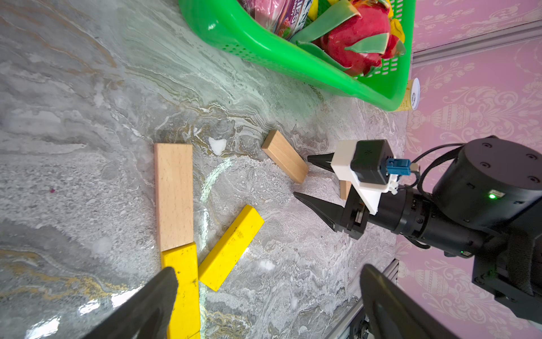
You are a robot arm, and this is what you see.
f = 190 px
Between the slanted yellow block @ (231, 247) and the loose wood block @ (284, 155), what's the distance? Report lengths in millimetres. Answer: Close to 127 millimetres.
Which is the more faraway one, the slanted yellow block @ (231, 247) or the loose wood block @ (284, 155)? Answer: The loose wood block is further away.
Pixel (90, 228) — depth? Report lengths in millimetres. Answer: It's about 146 millimetres away.
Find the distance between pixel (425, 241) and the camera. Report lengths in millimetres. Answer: The camera is 221 millimetres from pixel (425, 241).
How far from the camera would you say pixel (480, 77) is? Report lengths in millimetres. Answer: Close to 587 millimetres.
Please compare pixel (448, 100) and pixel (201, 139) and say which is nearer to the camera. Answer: Pixel (201, 139).
